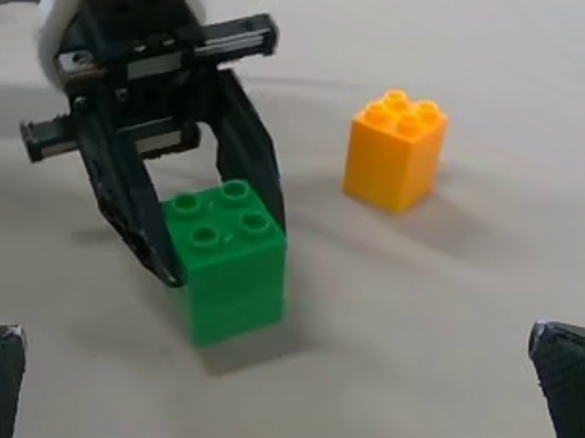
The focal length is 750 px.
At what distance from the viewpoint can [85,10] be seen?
0.244 metres

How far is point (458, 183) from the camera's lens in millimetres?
352

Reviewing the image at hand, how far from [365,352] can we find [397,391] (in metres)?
0.020

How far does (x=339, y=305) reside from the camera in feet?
0.911

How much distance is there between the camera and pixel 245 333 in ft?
0.856

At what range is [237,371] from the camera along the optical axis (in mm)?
246

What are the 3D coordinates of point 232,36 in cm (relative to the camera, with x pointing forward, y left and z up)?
(27.2, 2.2, 6.5)

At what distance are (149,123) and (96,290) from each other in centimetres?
6.7

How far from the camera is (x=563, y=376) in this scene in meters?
0.098

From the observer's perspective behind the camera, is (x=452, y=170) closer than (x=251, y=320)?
No

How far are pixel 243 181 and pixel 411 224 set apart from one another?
9.5 cm

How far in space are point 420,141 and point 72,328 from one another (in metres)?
0.161

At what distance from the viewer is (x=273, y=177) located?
0.264 meters

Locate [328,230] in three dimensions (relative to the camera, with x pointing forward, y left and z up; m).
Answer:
(0.315, -0.014, -0.005)

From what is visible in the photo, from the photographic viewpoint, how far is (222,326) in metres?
0.252

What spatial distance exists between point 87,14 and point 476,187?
7.61 inches

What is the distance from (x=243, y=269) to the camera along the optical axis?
9.41 inches

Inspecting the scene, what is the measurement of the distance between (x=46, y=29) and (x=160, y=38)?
40mm

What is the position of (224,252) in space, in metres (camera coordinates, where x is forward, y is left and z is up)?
(0.235, 0.022, -0.011)
